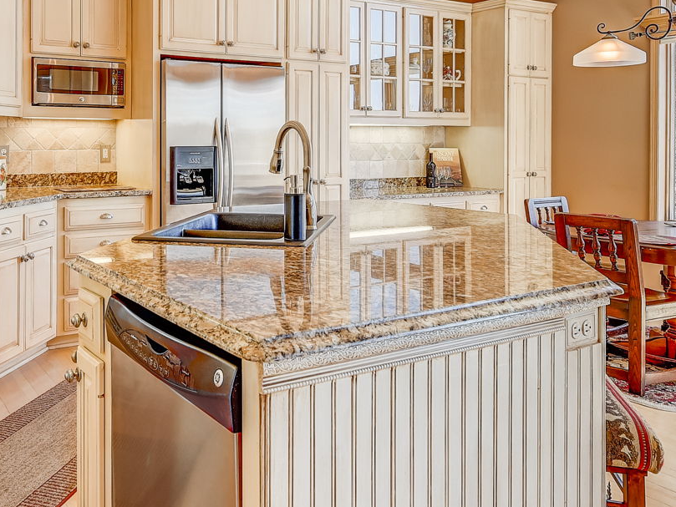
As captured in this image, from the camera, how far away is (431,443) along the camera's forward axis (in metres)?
1.37

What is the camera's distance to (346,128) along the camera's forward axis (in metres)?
5.05

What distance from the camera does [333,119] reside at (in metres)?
4.95

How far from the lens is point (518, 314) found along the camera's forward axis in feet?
4.80

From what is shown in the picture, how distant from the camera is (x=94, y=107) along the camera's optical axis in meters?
4.01

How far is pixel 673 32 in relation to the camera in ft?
13.5

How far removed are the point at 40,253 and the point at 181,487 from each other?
2.54 metres

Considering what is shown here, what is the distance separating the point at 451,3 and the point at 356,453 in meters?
5.32

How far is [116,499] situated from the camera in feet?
5.63

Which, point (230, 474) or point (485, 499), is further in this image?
point (485, 499)

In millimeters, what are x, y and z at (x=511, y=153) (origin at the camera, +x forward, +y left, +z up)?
(5971, -1353, 868)

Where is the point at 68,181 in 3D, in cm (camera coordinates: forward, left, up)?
(416, 175, 46)

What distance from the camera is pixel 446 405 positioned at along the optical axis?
1.38 m

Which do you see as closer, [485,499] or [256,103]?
[485,499]

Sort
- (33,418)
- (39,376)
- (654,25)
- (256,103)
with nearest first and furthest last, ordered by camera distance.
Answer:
(33,418) → (39,376) → (256,103) → (654,25)

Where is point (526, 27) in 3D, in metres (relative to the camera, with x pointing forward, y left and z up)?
(5.97, -1.52, 1.93)

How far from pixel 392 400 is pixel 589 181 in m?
5.28

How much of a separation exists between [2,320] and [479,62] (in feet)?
14.6

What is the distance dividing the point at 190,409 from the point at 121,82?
10.8 ft

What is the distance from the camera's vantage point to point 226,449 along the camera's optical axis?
4.10ft

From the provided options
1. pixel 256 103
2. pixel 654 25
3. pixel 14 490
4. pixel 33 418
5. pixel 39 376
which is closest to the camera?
pixel 14 490

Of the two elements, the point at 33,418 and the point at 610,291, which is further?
the point at 33,418

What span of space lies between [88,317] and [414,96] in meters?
4.49
